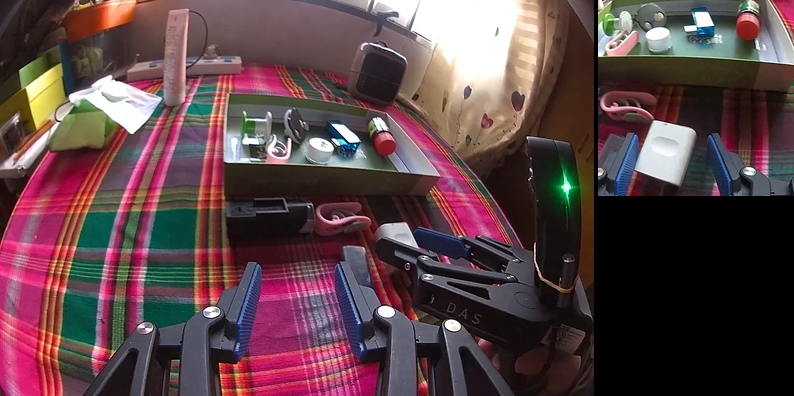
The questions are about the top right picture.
Question: Is it the blue box at <703, 22> or the red-capped bottle at <748, 22> that's farther from the camera? Answer in JSON.
Answer: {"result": "blue box"}

Question: Determine the physical width of the white charger at <668, 155>. Use centimeters. Answer in JSON.
Answer: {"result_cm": 3.3}

Question: What distance is the white cap at <658, 40> from the camera at, in centimeters? Answer in JSON.
Answer: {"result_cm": 18.4}

Question: what depth is the green tray at <667, 73> at
Use centimeters. Answer in JSON.
Answer: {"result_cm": 15.6}

